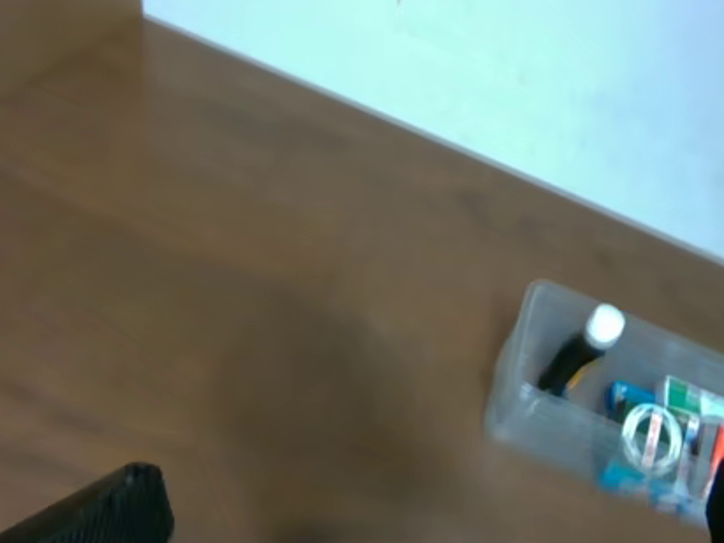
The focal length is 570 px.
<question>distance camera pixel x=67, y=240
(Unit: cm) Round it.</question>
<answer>59 cm</answer>
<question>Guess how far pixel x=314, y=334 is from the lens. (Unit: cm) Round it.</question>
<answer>57 cm</answer>
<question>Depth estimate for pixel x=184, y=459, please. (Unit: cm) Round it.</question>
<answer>47 cm</answer>
